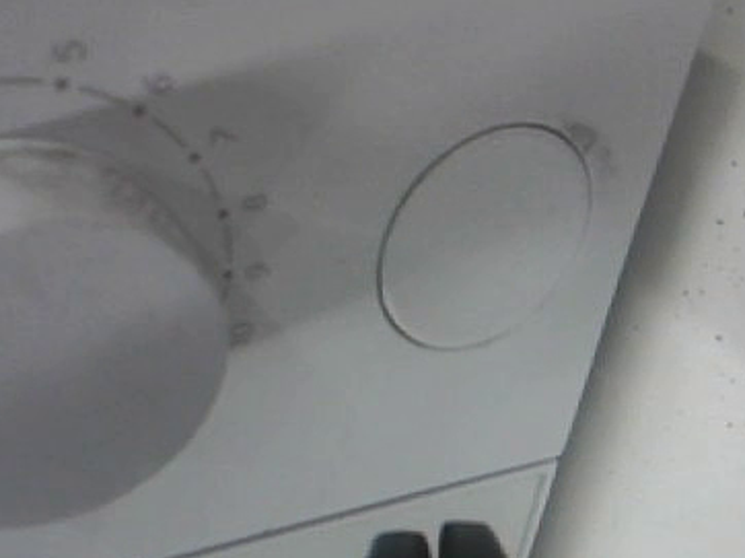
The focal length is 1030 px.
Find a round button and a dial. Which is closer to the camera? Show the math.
Round button: pixel (484, 237), depth: about 13.7 cm
Dial: pixel (19, 363), depth: about 9.4 cm
Depths: 9.4 < 13.7
Answer: dial
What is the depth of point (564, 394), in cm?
16.5
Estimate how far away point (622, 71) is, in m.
0.134
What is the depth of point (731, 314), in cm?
16.3
